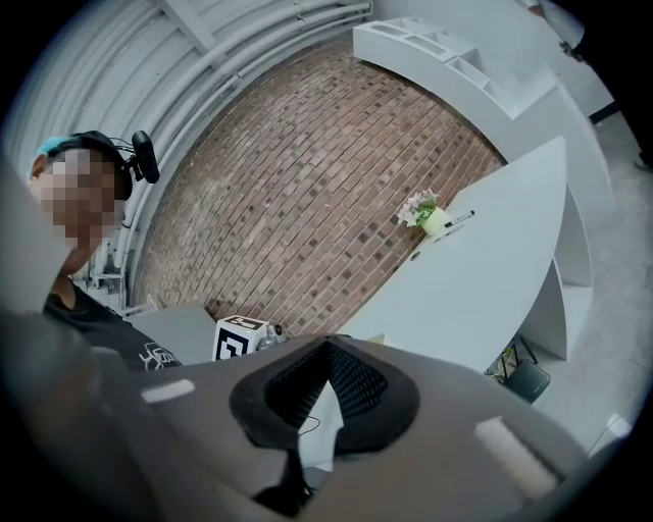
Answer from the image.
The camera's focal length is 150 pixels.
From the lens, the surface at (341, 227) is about 0.75 m away.
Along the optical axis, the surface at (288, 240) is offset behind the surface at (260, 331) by 0.60 m.
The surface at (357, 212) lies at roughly 0.74 m from the camera.
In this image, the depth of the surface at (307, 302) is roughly 0.79 m.
